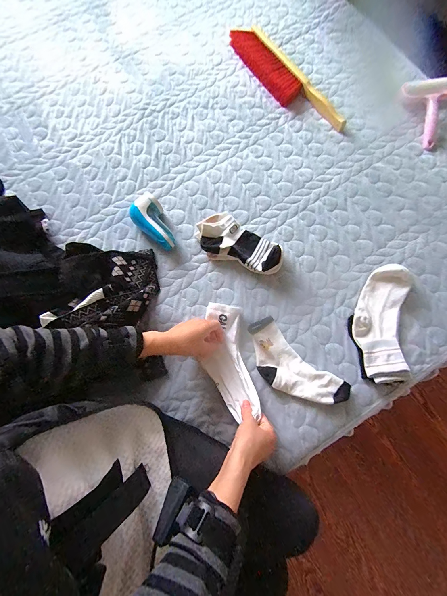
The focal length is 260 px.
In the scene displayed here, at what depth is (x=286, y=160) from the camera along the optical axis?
2.159 ft

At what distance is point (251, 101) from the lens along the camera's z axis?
0.708 m

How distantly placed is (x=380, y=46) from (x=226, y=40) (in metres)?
0.422

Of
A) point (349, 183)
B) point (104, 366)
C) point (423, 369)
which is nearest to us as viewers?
point (104, 366)

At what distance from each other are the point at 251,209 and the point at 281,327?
0.287 meters

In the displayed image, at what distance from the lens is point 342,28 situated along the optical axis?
0.749 metres

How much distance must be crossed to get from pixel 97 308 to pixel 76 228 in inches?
9.81

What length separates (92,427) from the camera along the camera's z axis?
368 mm

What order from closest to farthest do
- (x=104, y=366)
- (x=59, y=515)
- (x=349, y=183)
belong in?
1. (x=59, y=515)
2. (x=104, y=366)
3. (x=349, y=183)

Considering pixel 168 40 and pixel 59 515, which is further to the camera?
pixel 168 40

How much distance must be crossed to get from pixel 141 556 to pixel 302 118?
3.015 ft

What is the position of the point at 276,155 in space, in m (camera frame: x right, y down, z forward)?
(0.133, -0.357, 0.662)

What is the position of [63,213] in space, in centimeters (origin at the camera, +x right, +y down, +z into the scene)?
(-37.4, -19.7, 61.6)

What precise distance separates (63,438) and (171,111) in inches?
30.33

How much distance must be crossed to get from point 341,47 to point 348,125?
11.21 inches

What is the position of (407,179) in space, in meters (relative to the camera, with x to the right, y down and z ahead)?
(0.434, -0.280, 0.623)

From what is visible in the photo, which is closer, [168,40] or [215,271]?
[215,271]

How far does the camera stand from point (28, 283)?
49.8 cm

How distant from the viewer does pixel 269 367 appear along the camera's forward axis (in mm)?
517

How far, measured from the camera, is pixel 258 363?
0.522 meters

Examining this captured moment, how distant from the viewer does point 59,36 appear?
30.14 inches

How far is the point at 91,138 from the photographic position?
2.229 ft

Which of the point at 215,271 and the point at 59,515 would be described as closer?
the point at 59,515
